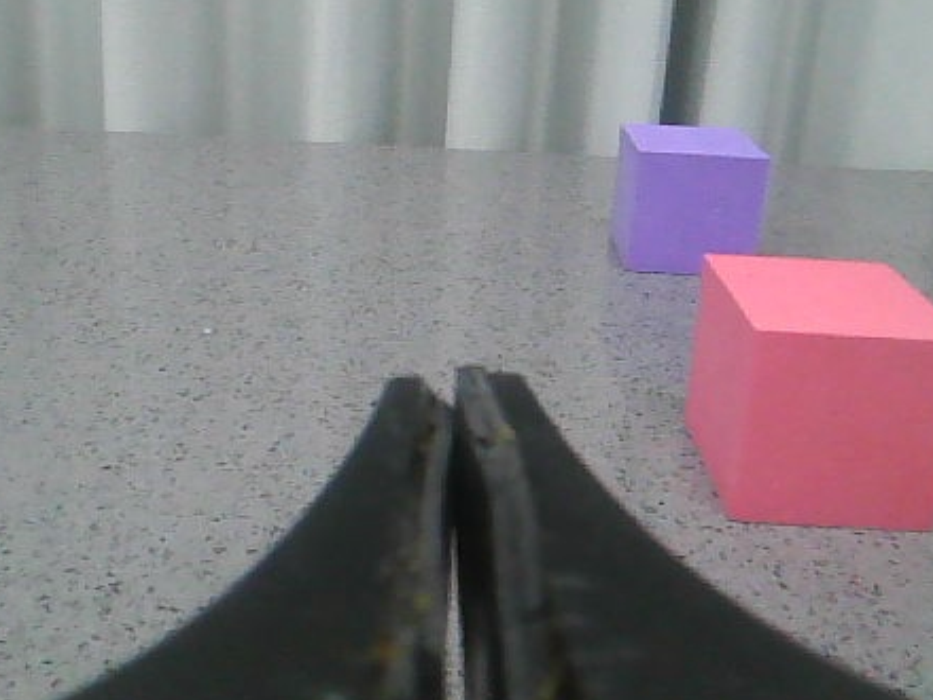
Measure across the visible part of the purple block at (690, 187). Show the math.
True span ≈ 7.3 cm
Edge pixels: (685, 271), (695, 128)
Span in pixels = √((695 - 685)² + (271 - 128)²) = 143 px
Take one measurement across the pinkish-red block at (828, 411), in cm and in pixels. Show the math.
True span ≈ 8.2 cm
Edge pixels: (822, 525), (836, 262)
Span in pixels = √((836 - 822)² + (525 - 262)²) = 263 px
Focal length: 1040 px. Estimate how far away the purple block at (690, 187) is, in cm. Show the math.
Distance from the camera = focal length × true span / span in pixels = 1040 × 7.3 / 143 = 53.1 cm
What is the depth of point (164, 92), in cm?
71.5
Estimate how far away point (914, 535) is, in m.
0.300
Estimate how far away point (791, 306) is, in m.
0.301
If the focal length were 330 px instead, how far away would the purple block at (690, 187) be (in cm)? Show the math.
Distance from the camera = focal length × true span / span in pixels = 330 × 7.3 / 143 = 16.8 cm
